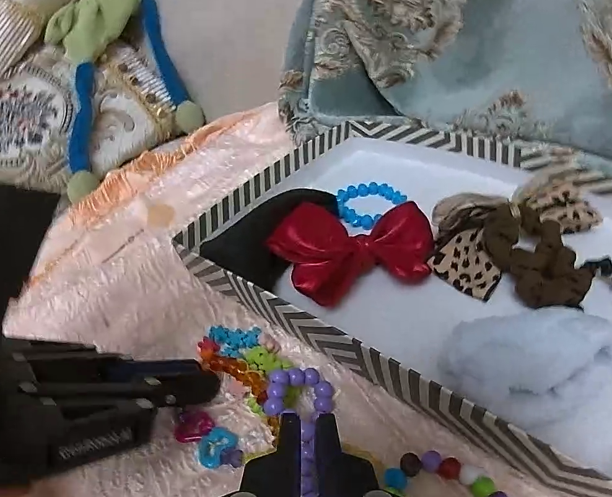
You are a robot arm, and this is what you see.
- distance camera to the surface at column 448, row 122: 379 millimeters.
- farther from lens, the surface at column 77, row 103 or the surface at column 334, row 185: The surface at column 77, row 103.
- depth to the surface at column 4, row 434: 82 millimeters.
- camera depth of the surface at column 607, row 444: 118 millimeters.
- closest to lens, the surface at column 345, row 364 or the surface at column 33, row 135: The surface at column 345, row 364.
